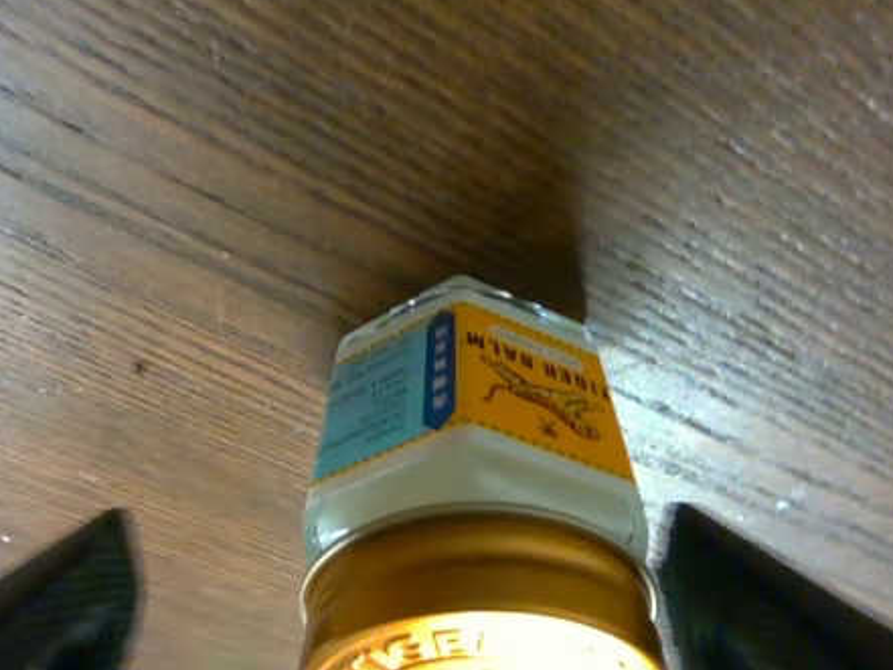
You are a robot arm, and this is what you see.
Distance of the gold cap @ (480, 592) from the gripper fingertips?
Approximately 37 millimeters.
